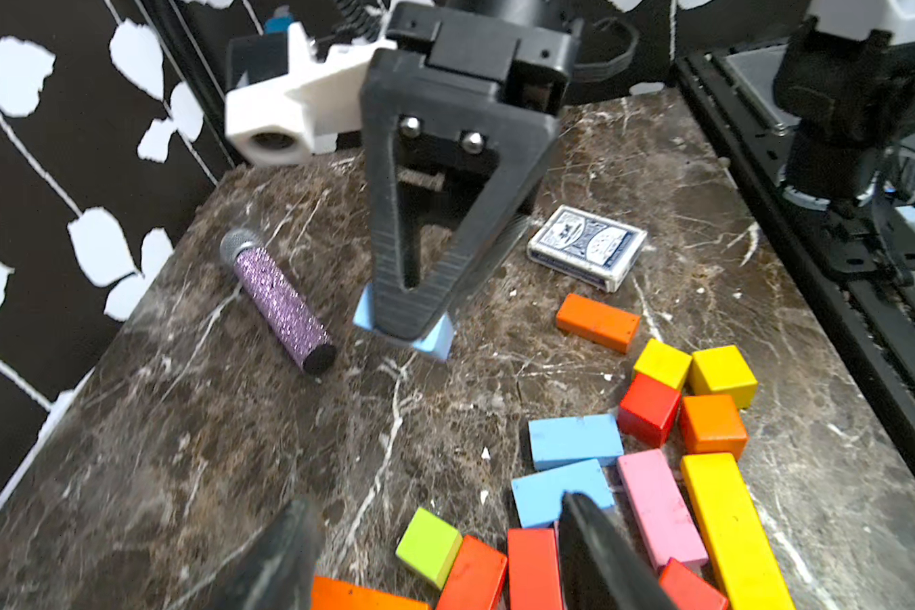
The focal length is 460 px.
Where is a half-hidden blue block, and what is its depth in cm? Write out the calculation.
Position in the image: (538, 491)
Opposite edges: (516, 506), (607, 481)
Apparent size = √((607 − 516)² + (506 − 481)²) = 94 px
Real size ≈ 6.1 cm
Distance from the camera = focal length × real size / apparent size = 460 × 6.1 / 94 = 29.9 cm
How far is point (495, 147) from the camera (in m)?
0.140
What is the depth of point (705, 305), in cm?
38.1
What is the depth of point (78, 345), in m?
0.530
